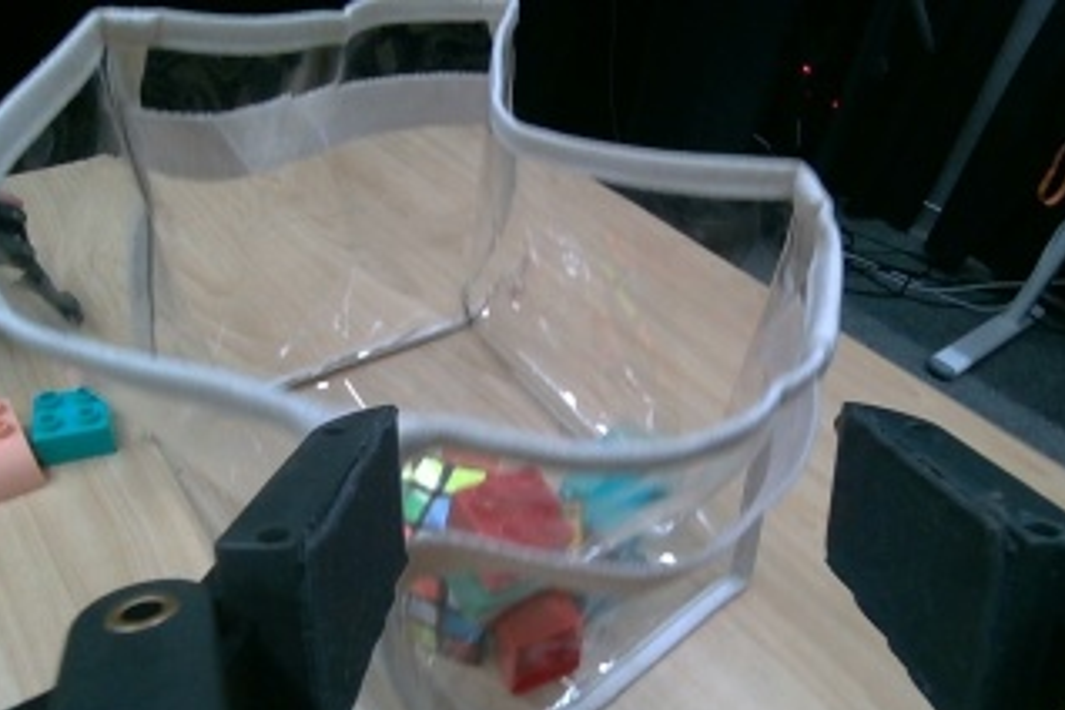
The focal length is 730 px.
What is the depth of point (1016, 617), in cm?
6.7
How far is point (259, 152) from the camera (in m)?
0.292
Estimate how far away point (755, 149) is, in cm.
171.5
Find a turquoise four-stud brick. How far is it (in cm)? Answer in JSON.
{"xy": [68, 433], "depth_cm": 34.3}
